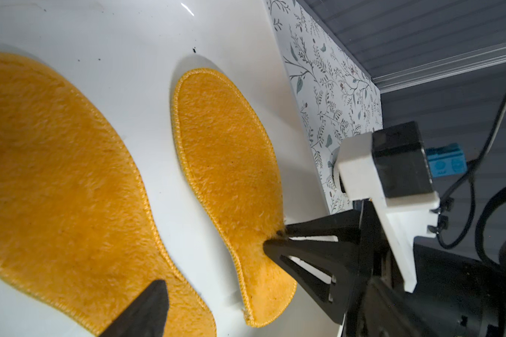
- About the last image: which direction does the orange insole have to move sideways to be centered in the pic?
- right
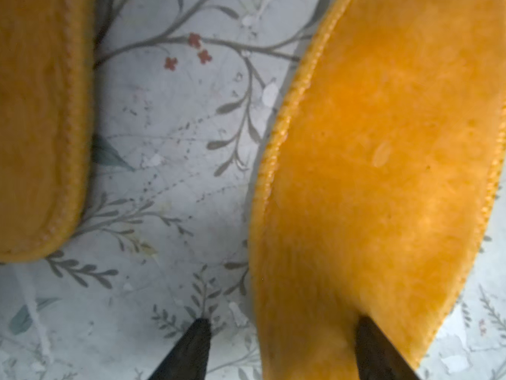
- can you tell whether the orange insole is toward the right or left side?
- right
